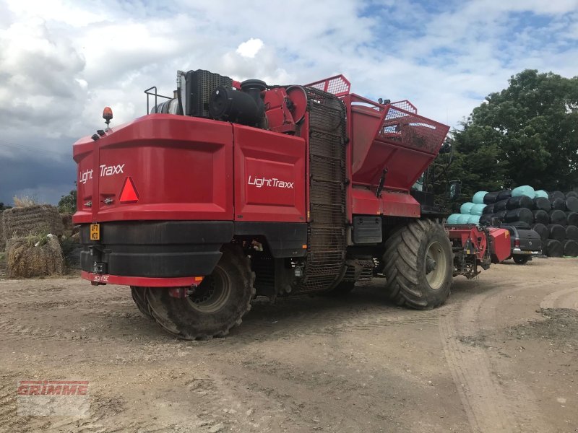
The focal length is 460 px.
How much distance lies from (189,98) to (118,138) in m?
0.94

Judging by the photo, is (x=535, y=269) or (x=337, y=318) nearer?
(x=337, y=318)

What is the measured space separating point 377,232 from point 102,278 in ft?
12.3

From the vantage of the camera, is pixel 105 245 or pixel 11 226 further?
pixel 11 226

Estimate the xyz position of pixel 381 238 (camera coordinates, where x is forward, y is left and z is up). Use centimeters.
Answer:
(687, -140, -33)

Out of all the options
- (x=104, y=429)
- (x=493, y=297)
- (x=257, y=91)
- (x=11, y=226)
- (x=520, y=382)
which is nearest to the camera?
(x=104, y=429)

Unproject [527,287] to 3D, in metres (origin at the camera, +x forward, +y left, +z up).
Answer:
(9.53, -4.99, -1.49)

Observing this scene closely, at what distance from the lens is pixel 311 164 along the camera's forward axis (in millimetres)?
5746

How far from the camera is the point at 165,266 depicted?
445cm

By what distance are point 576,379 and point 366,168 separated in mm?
3534

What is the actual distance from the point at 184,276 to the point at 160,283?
0.25 m

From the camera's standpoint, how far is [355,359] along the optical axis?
4.51 m

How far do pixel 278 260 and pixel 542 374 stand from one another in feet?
9.88

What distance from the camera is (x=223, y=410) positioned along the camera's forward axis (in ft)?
10.7

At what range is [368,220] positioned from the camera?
652 centimetres

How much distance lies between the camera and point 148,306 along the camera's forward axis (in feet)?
16.1

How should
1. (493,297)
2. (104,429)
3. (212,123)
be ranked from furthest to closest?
(493,297) → (212,123) → (104,429)

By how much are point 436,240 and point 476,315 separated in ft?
4.57

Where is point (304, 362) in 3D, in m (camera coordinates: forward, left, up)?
(4.38, -0.15, -1.41)

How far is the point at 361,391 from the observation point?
3.70 meters

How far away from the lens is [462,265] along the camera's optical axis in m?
8.77

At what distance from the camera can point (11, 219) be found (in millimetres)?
11859

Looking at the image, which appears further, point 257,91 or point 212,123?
point 257,91
